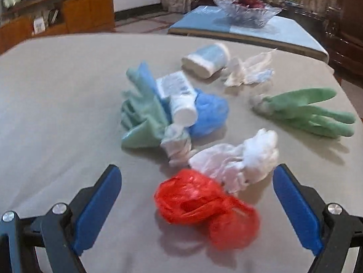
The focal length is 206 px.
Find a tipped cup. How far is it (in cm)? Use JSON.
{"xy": [206, 59], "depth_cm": 36.7}
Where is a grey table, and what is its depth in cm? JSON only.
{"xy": [29, 101], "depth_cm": 30.2}
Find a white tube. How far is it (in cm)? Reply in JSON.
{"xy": [184, 109], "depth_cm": 21.3}
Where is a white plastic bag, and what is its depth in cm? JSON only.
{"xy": [239, 157], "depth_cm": 18.4}
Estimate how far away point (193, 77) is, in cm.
37.6
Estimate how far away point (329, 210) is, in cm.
6.4
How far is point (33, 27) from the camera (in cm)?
178.2
